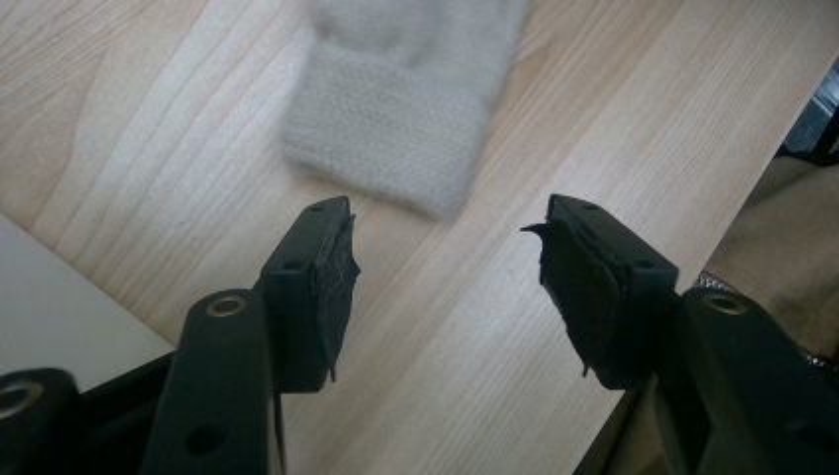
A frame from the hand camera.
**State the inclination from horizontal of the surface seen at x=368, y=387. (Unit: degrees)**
0

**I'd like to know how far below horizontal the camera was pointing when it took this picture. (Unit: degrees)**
80

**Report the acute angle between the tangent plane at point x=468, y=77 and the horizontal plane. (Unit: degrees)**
20

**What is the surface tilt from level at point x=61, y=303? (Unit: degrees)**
4

